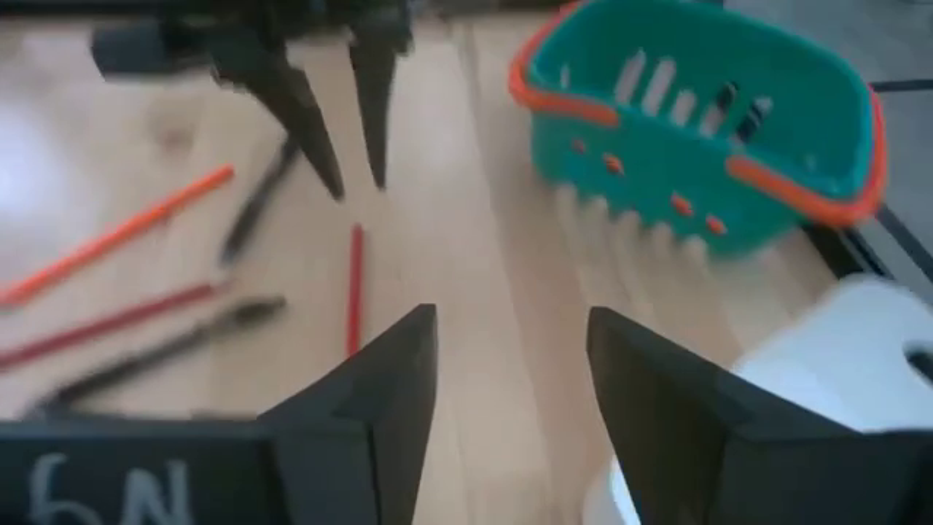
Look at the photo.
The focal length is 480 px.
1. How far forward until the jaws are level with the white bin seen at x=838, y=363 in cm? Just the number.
14.1
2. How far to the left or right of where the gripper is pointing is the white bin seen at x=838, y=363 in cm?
right: 20.9
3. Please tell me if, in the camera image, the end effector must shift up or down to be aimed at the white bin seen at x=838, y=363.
down
